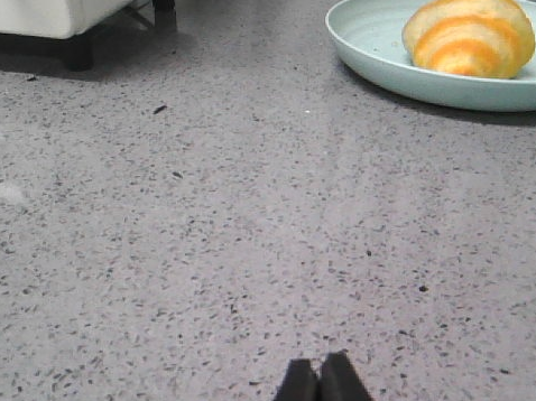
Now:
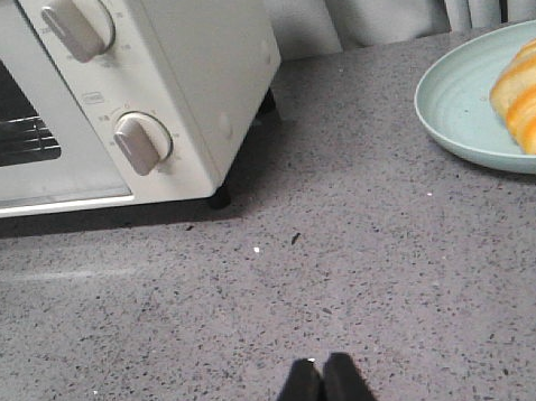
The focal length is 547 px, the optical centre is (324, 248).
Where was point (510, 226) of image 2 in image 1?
[400, 140]
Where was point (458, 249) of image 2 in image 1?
[342, 148]
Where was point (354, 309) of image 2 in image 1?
[211, 178]
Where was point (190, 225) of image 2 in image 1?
[33, 77]
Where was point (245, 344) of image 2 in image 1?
[60, 187]
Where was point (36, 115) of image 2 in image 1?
out of view
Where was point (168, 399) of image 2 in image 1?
out of view
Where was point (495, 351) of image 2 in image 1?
[361, 234]
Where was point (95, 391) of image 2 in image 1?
out of view
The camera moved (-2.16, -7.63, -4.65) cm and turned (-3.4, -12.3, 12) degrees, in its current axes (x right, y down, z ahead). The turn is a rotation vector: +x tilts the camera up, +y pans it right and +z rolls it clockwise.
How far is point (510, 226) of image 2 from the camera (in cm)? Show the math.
Match in image 1: (400, 140)
Lens distortion: small
Without the rotation = (400, 140) rotated by (3.4, 12.3, -12) degrees = (497, 72)
Shift in y = 72 − 226 = -154 px
Pixels from centre = 72 − 248 = -176 px
Depth = (focal length × move down − pixels from centre × move ahead) / shift = (547 × (-7.63) − (-176) × (-4.65)) / (-154) = (-4173.61 − 818.4) / (-154) = -4992.01 / (-154) = 32.4 cm
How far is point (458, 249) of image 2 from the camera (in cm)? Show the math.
Match in image 1: (342, 148)
Lens distortion: small
Without the rotation = (342, 148) rotated by (3.4, 12.3, -12) degrees = (436, 97)
Shift in y = 97 − 249 = -152 px
Pixels from centre = 97 − 248 = -151 px
Depth = (focal length × move down − pixels from centre × move ahead) / shift = (547 × (-7.63) − (-151) × (-4.65)) / (-152) = (-4173.61 − 702.15) / (-152) = -4875.76 / (-152) = 32.1 cm
